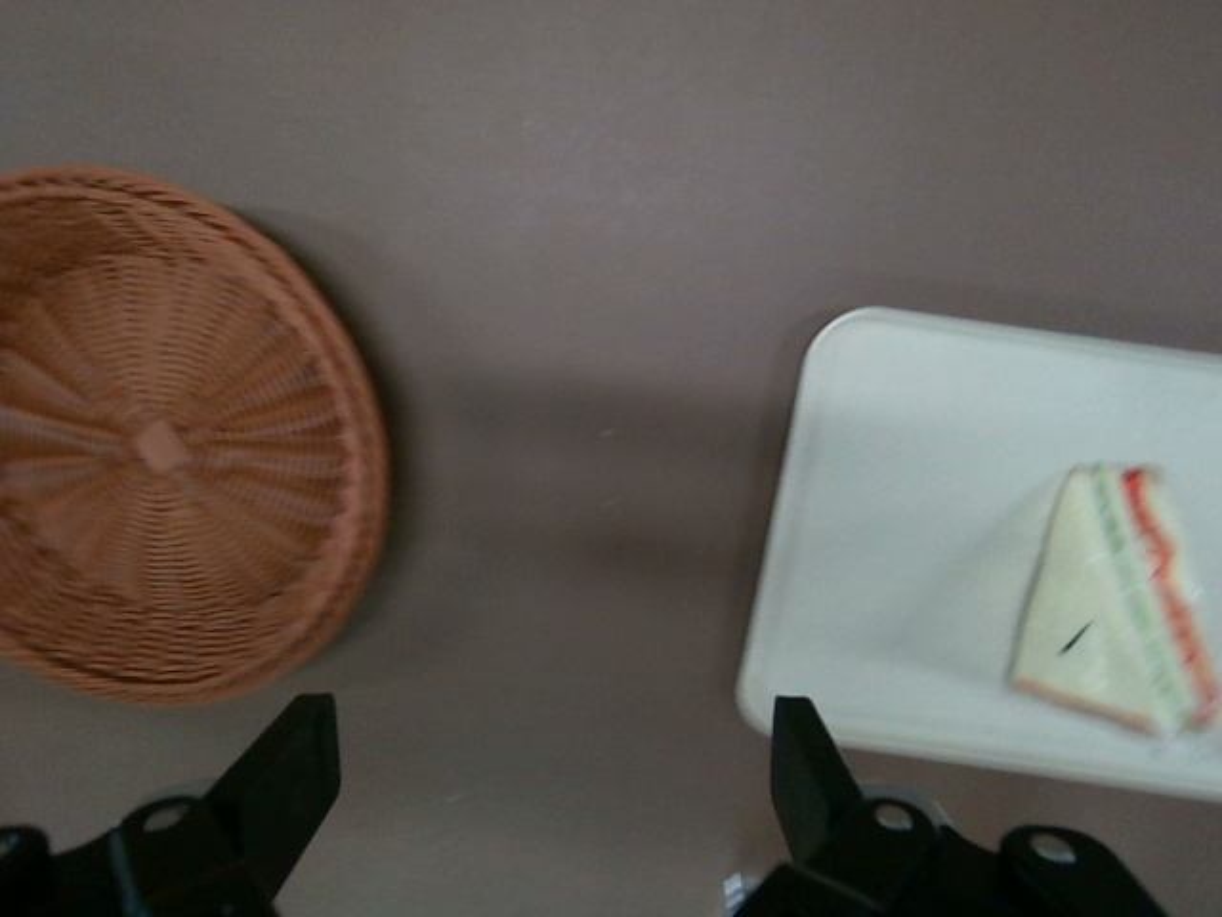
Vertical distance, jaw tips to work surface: 0.279 m
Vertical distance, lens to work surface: 0.423 m
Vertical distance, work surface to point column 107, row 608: 0.021 m
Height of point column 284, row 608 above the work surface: 0.028 m
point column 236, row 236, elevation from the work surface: 0.052 m
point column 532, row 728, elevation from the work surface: 0.000 m
